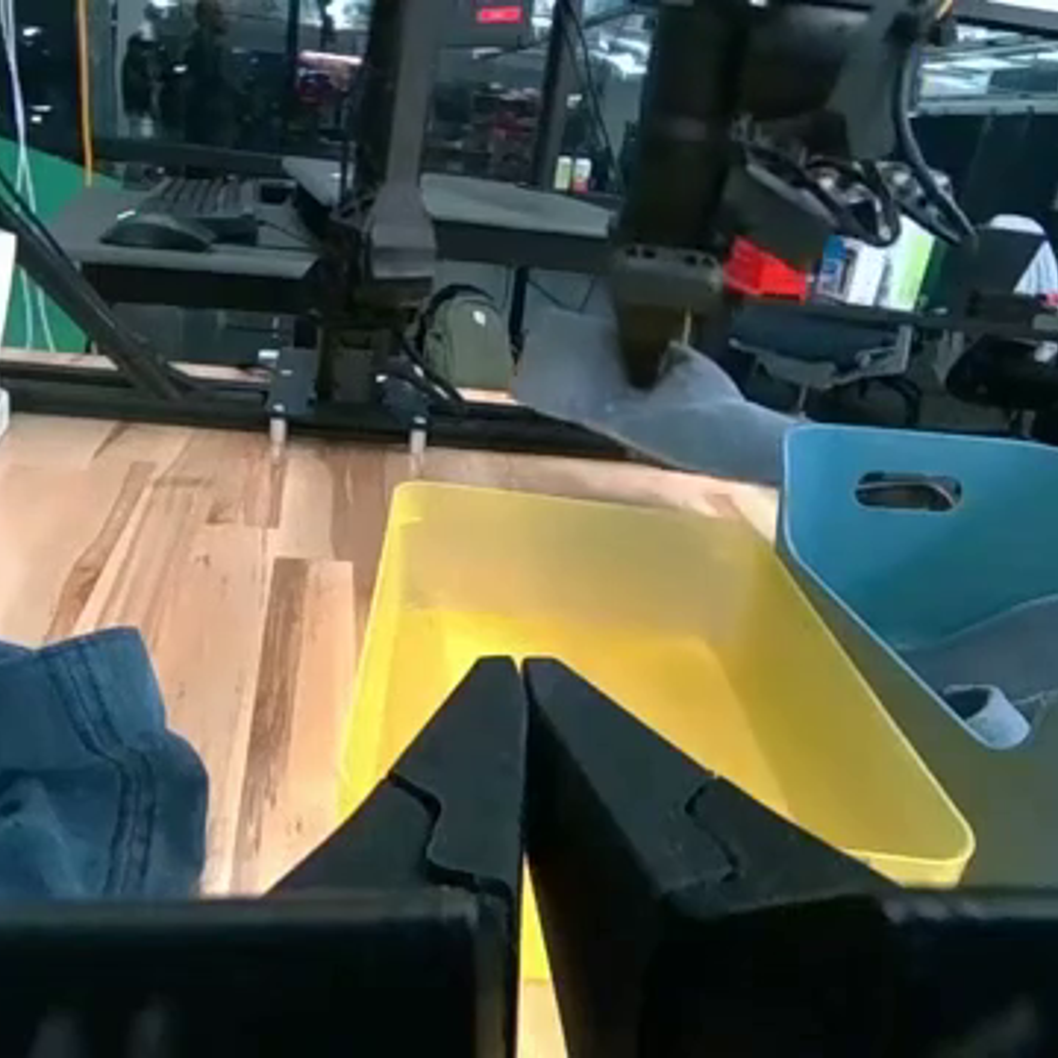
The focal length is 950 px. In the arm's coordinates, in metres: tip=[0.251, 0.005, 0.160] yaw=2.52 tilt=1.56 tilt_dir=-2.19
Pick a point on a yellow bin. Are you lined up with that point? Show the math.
Yellow bin: at (642, 592)
Where the gripper would land, going straight down: below the image
Gap right in the image ~ 0.110 m
Gap up in the image ~ 0.358 m
Image right, in the arm's axes = (cos(yaw), sin(yaw)) = (cos(2.52), sin(2.52)) = (-0.813, 0.582)
Image up, in the arm's axes = (-sin(yaw), cos(yaw)) = (-0.582, -0.813)
Move = gap right * image right + gap up * image up = 0.110 * (-0.813, 0.582) + 0.358 * (-0.582, -0.813) = (-0.298, -0.227) m
Target = tip + move = (0.251, 0.005) + (-0.298, -0.227) = (-0.047, -0.222) m
Distance to move = sqrt((-0.298)**2 + (-0.227)**2) = 0.375 m
Lined up (within 0.02 m)? 0.375 >= 0.02, so no
